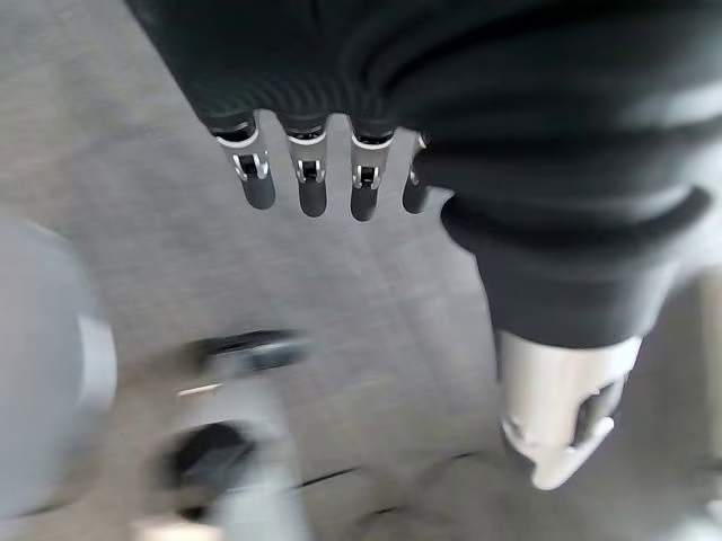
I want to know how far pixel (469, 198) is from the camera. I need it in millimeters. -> 65 mm
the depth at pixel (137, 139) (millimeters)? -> 547 mm
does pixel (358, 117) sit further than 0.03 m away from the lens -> yes
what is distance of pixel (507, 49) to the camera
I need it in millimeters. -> 43 mm
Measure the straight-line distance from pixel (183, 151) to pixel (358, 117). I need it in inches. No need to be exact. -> 24 in
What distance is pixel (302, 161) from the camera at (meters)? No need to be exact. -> 0.16 m
